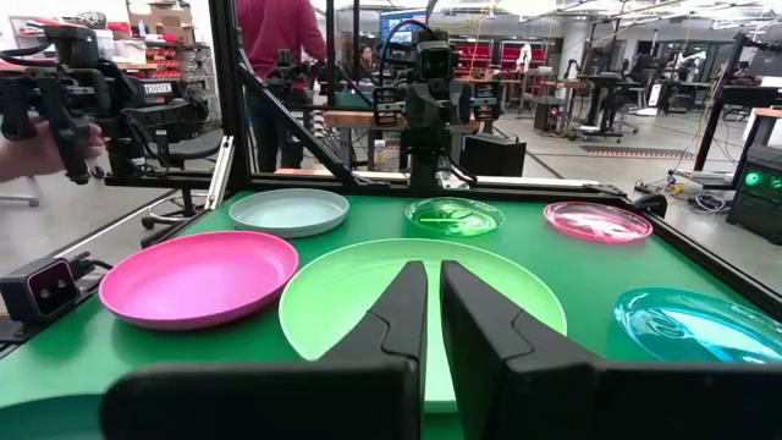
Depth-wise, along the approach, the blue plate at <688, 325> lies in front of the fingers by 23 centimeters.
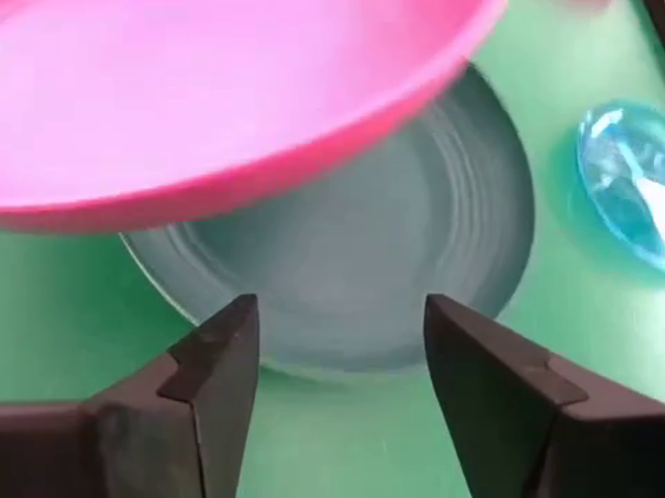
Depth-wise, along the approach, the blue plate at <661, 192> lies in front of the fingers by 26 centimeters.
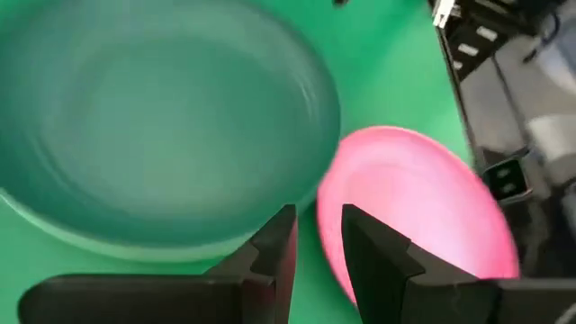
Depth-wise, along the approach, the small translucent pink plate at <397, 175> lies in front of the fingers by 18 centimeters.
